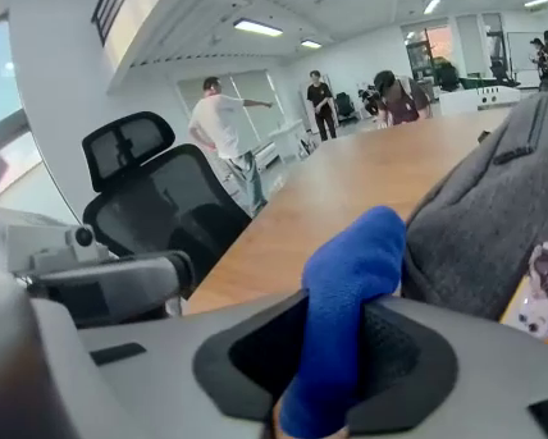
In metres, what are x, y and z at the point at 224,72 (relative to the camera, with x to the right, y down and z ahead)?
(-1.305, -3.281, 3.792)

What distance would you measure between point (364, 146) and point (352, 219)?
0.383m

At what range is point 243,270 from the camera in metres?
0.357

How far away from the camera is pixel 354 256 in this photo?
0.095 metres

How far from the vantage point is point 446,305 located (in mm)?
92

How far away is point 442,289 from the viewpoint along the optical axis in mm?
97

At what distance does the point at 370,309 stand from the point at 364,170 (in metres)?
0.432

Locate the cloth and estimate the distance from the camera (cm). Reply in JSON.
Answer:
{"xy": [342, 307], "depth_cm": 8.6}

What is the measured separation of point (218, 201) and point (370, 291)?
0.819 metres

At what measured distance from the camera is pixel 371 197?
0.339m

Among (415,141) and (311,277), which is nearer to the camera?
(311,277)

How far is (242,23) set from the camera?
1971 millimetres

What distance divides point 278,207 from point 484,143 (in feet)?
1.407

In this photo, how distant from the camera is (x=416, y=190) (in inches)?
11.33

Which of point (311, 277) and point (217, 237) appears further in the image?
point (217, 237)

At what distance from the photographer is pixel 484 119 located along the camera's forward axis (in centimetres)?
32.6

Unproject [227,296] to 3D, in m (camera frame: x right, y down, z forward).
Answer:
(-0.080, 0.127, 0.324)

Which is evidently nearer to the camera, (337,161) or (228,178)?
(337,161)
